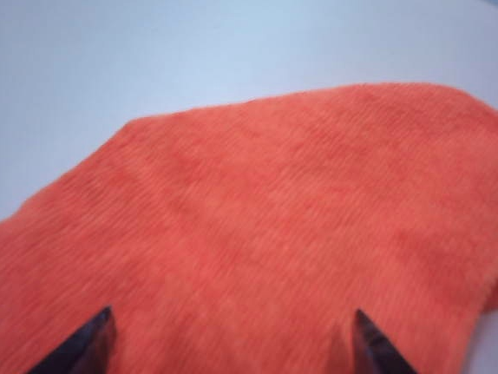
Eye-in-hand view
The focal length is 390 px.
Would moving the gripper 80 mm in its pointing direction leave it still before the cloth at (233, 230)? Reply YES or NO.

NO

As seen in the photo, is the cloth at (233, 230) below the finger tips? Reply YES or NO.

NO

